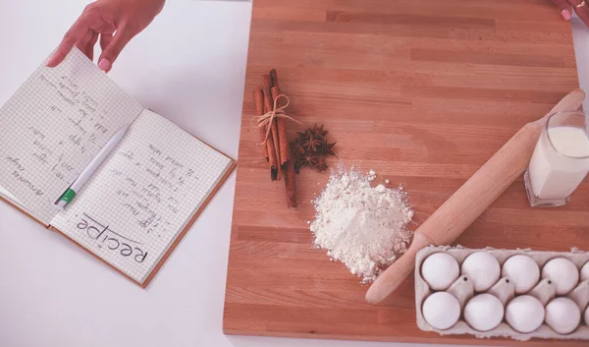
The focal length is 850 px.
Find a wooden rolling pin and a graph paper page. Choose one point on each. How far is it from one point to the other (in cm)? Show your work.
Wooden rolling pin: at (470, 198), depth ~ 105.5 cm
Graph paper page: at (143, 195), depth ~ 112.2 cm
Gap across the image ~ 41.5 cm
Depth gap = 112.2 - 105.5 = 6.7 cm
Straight-line distance = sqrt(gap across the image**2 + depth gap**2) = sqrt(41.5**2 + 6.7**2) = 42.0 cm
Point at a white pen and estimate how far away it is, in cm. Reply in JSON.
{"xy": [90, 168], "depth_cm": 112.0}
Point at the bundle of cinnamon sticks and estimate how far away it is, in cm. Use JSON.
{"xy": [275, 136], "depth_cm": 111.9}
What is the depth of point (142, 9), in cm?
113.8
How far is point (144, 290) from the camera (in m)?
1.093
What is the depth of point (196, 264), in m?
1.105
